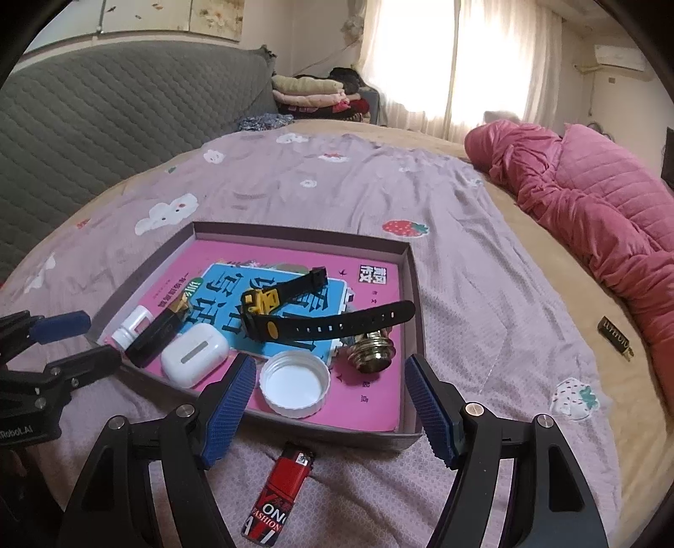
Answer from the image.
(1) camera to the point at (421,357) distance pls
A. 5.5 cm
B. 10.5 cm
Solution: B
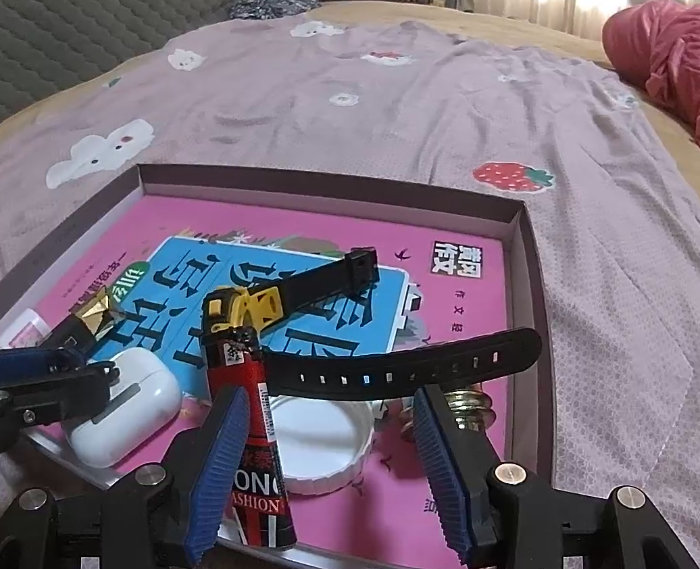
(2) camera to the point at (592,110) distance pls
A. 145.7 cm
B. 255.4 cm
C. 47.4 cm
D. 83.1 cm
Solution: C
